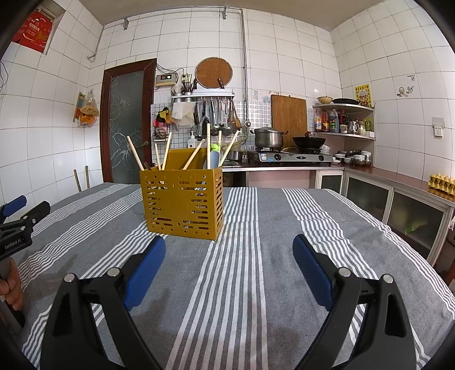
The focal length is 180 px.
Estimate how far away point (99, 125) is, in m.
1.429
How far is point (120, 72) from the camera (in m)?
1.321
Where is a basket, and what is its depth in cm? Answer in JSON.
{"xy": [182, 201], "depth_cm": 30.4}
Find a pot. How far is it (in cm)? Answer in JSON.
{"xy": [266, 136], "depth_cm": 133.1}
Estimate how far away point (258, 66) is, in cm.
151.7
